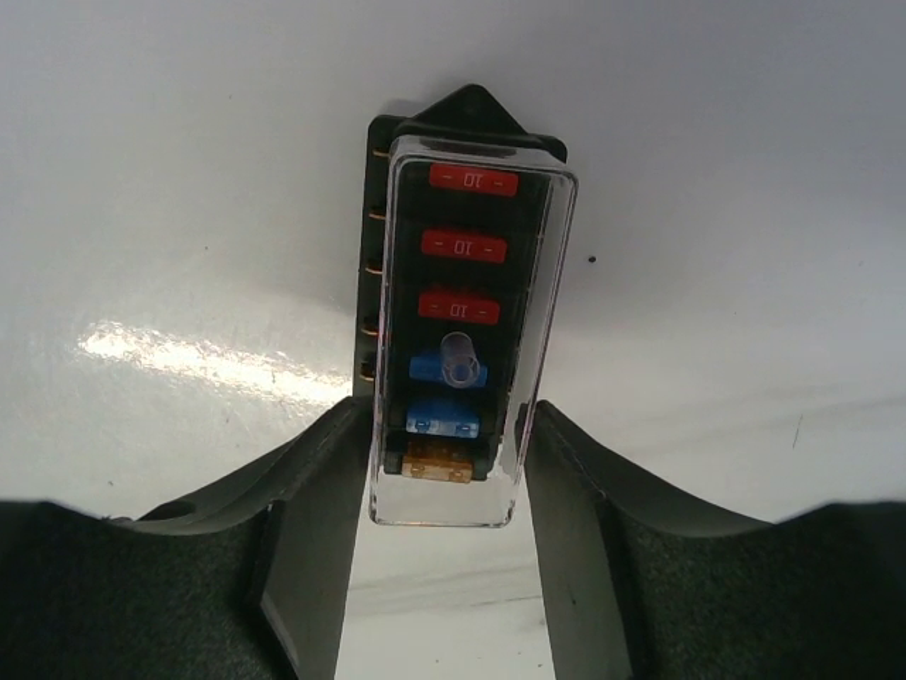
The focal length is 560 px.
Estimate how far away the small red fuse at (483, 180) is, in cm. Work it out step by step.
Physical size ≈ 1.9 cm
Endpoints: (429, 174), (517, 185)
Apparent size = √((517 - 429)² + (185 - 174)²) = 89 px
Distance = focal length · physical size / apparent size = 560 · 1.9 / 89 = 12.0 cm
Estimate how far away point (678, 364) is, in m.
0.182
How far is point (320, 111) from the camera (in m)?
0.146
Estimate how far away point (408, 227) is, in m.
0.125
